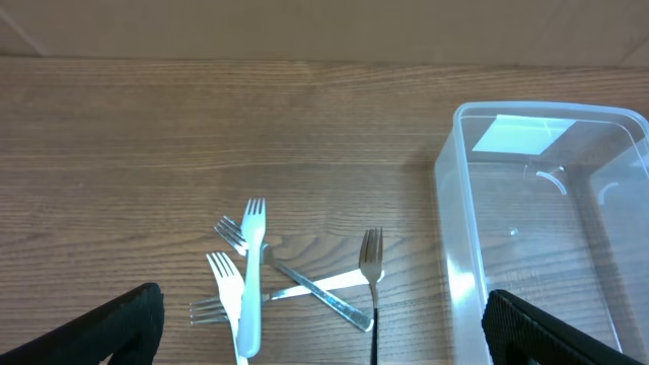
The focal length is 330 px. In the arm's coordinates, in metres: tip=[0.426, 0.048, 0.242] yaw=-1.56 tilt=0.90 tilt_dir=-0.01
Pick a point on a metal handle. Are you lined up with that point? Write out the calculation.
Metal handle: pixel (361, 320)
Going straight down, the gripper lands at: (317, 329)
Error right in the image ≈ 0.044 m
Error up in the image ≈ 0.009 m
Image right, in the arm's axes = (cos(yaw), sin(yaw)) = (cos(-1.56), sin(-1.56)) = (0.011, -1.000)
Image up, in the arm's axes = (-sin(yaw), cos(yaw)) = (1.000, 0.011)
Move = error right × image right + error up × image up = 0.044 × (0.011, -1.000) + 0.009 × (1.000, 0.011) = (0.009, -0.044) m
New position = tip + move = (0.426, 0.048) + (0.009, -0.044) = (0.435, 0.004) m
Length of the move = √(0.009² + (-0.044)²) = 0.045 m
Lined up (within 0.02 m)? 0.045 ≥ 0.02, so no
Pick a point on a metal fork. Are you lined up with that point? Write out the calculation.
Metal fork: pixel (370, 259)
Going straight down, the gripper lands at: (317, 329)
Error right in the image ≈ 0.056 m
Error up in the image ≈ 0.069 m
Image right, in the arm's axes = (cos(yaw), sin(yaw)) = (cos(-1.56), sin(-1.56)) = (0.011, -1.000)
Image up, in the arm's axes = (-sin(yaw), cos(yaw)) = (1.000, 0.011)
Move = error right × image right + error up × image up = 0.056 × (0.011, -1.000) + 0.069 × (1.000, 0.011) = (0.070, -0.055) m
New position = tip + move = (0.426, 0.048) + (0.070, -0.055) = (0.496, -0.007) m
Length of the move = √(0.070² + (-0.055)²) = 0.089 m
Lined up (within 0.02 m)? 0.089 ≥ 0.02, so no
